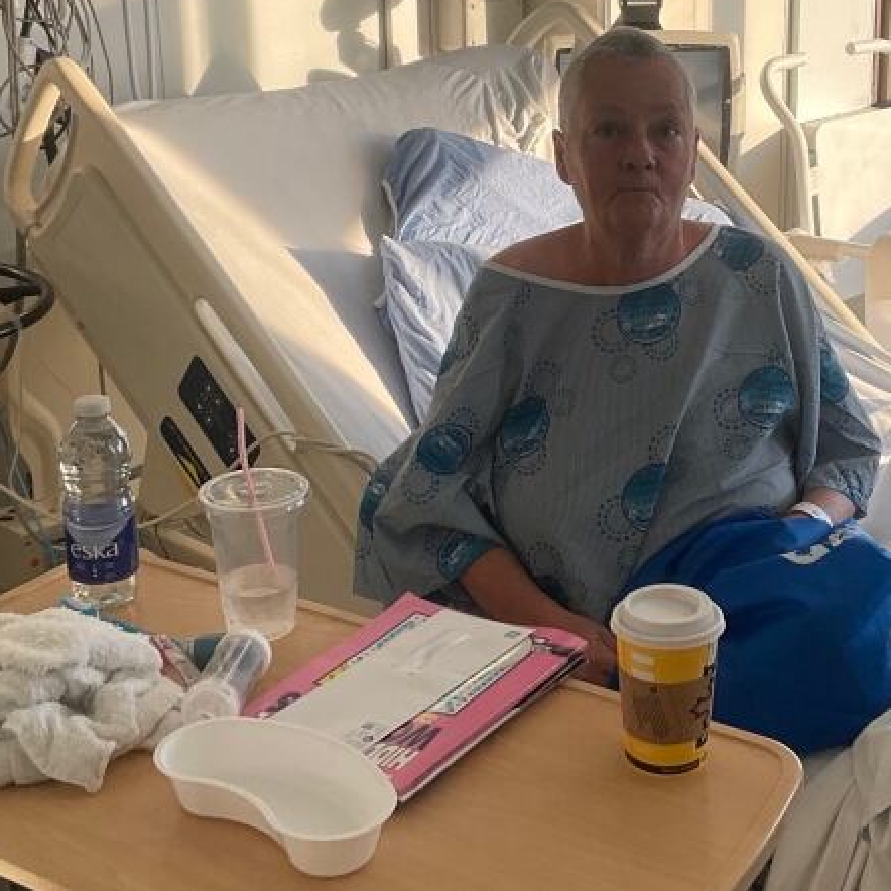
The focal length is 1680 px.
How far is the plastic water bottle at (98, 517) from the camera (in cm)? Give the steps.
Edges: (92, 394), (105, 612)
Physical span ≈ 19.6 cm
Span in the image = √((105 - 92)² + (612 - 394)²) = 218 px
Depth = focal length · physical span / span in the image = 1680 · 19.6 / 218 = 151.0 cm
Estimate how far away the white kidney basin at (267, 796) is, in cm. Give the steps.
Edges: (162, 740), (375, 852)
Physical span ≈ 16.8 cm
Span in the image = √((375 - 162)² + (852 - 740)²) = 241 px
Depth = focal length · physical span / span in the image = 1680 · 16.8 / 241 = 117.1 cm
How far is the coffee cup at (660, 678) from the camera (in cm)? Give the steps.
Edges: (667, 583), (667, 773)
Physical span ≈ 13.8 cm
Span in the image = 773 - 583 = 190 px
Depth = focal length · physical span / span in the image = 1680 · 13.8 / 190 = 122.0 cm
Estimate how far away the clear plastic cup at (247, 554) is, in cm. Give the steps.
Edges: (256, 467), (239, 630)
Physical span ≈ 14.6 cm
Span in the image = √((256 - 239)² + (630 - 467)²) = 164 px
Depth = focal length · physical span / span in the image = 1680 · 14.6 / 164 = 149.6 cm
